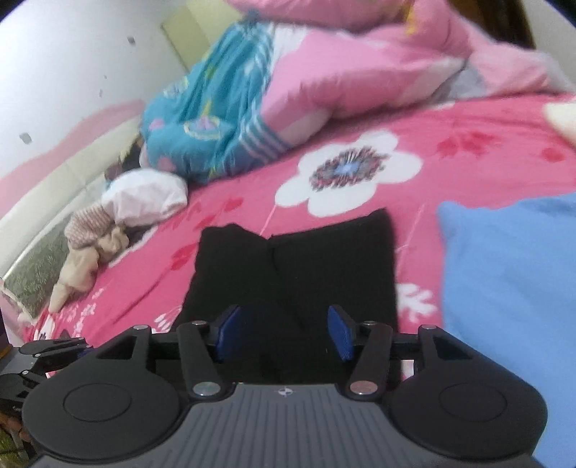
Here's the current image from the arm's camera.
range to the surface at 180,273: 39.6 cm
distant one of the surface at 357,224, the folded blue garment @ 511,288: the surface at 357,224
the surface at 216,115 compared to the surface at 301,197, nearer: the surface at 301,197
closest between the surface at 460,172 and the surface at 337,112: the surface at 460,172
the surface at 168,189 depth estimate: 64.3 cm
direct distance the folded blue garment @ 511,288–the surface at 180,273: 41.2 cm
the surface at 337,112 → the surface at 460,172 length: 31.9 cm
